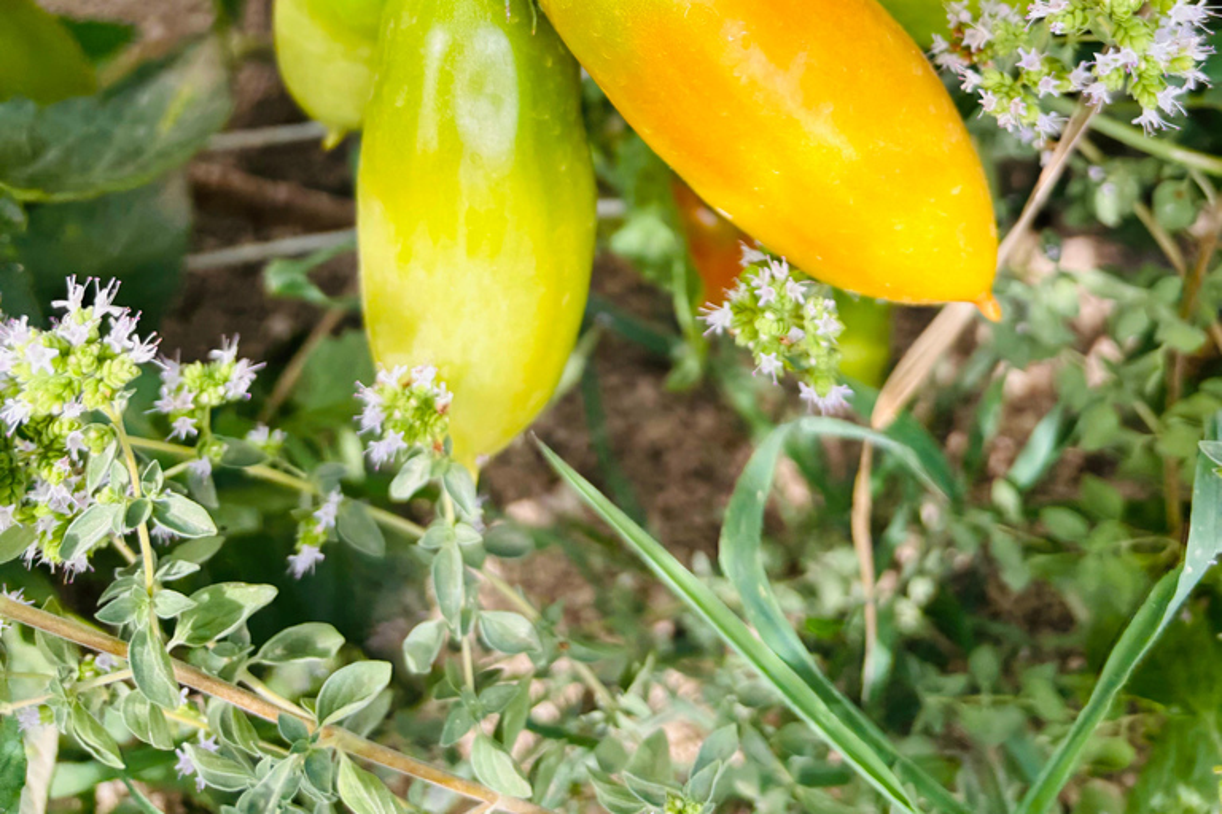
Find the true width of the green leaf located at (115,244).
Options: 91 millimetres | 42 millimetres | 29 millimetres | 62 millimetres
42 millimetres

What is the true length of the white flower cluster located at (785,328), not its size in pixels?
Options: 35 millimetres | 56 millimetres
35 millimetres

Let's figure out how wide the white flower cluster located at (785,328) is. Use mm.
18 millimetres.

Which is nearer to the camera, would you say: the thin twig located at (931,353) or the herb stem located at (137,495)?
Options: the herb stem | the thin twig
the herb stem

